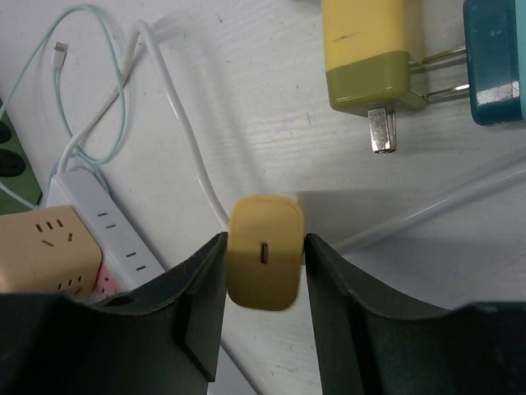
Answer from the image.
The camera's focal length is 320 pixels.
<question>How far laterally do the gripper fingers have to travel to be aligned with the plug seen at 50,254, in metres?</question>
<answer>left by 0.134 metres</answer>
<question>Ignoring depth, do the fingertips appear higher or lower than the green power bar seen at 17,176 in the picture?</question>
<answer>lower</answer>
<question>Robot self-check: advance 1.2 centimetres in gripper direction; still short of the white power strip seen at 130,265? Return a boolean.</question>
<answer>true</answer>
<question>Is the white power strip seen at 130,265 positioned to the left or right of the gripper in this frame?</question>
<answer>left</answer>
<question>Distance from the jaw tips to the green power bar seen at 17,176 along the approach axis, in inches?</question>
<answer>6.3 inches</answer>
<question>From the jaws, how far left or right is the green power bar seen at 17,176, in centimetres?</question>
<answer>left by 27.2 centimetres</answer>
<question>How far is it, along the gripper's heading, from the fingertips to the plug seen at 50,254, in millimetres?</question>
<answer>20 millimetres</answer>
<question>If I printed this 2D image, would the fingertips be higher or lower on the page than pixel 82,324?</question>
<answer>higher</answer>
